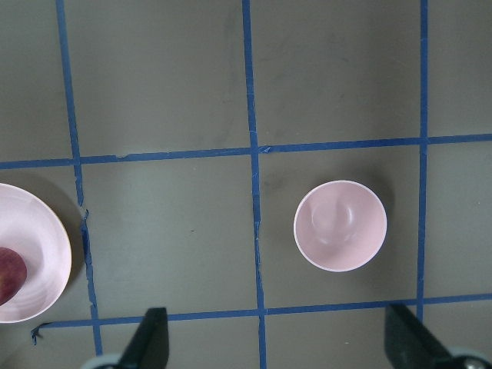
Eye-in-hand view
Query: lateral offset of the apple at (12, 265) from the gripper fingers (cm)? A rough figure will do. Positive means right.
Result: -33
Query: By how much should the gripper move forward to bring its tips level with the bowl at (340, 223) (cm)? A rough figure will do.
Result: 35
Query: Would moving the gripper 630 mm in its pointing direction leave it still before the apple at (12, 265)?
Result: No
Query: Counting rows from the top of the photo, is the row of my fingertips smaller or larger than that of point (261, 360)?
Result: Smaller
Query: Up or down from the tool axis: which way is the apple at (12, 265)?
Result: down
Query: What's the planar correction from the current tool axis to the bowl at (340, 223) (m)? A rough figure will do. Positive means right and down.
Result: [0.12, 0.03]
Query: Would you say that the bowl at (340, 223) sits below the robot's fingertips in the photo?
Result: No
